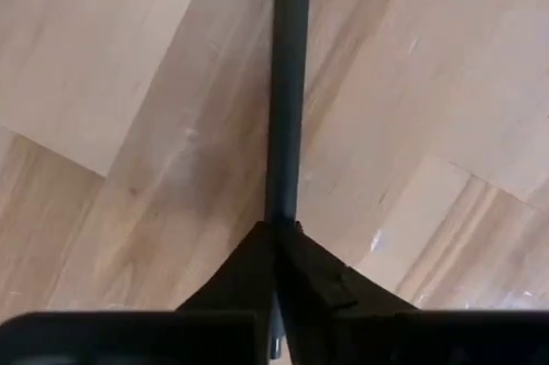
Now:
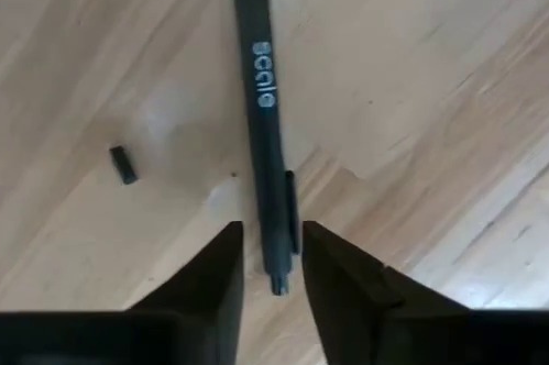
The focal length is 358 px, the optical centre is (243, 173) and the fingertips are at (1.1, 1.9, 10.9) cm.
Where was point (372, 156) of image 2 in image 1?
[535, 172]
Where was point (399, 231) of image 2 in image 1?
out of view
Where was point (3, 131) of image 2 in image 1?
[178, 213]
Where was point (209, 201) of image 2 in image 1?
[373, 245]
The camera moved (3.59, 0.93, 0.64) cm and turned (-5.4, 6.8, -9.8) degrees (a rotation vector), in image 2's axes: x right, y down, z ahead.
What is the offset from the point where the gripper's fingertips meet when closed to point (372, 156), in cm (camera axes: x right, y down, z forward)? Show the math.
Same point in image 1: (535, 172)
Lens distortion: small
With the camera's turn undone = (535, 172) rotated by (5.4, -6.8, 9.8) degrees = (469, 182)
Disparity in x = 469 - 372 = 97 px
Pixels from centre = 469 - 243 = 226 px
Depth = (focal length * move right - pixels from centre * move ahead) / disparity = (358 * 3.59 - 226 * 0.64) / 97 = (1285.22 - 144.64) / 97 = 1140.58 / 97 = 11.8 cm
Right of the camera = (x - centre x) * depth / focal length = (372 - 243) * 11.8 / 358 = 4.3 cm
Down from the camera = (y - centre y) * depth / focal length = (156 - 173) * 11.8 / 358 = -0.6 cm
From the fingertips = (right, down, depth) - fingertips = (4.3, -0.6, 11.8) - (1.1, 1.9, 10.9) = (3.2, -2.5, 0.9) cm
If I closed now, would that point be between the fingertips? no
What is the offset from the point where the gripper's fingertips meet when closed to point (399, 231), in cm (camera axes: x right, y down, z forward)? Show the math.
Same point in image 1: out of view, so can't triangulate
Depth by eye: about 12.8 cm
Right of the camera = (x - centre x) * depth / focal length = (399 - 243) * 12.8 / 358 = 5.6 cm
Down from the camera = (y - centre y) * depth / focal length = (231 - 173) * 12.8 / 358 = 2.1 cm
From the fingertips = (right, down, depth) - fingertips = (5.6, 2.1, 12.8) - (1.1, 1.9, 10.9) = (4.5, 0.2, 1.9) cm
If I closed now, would that point be between the fingertips? no
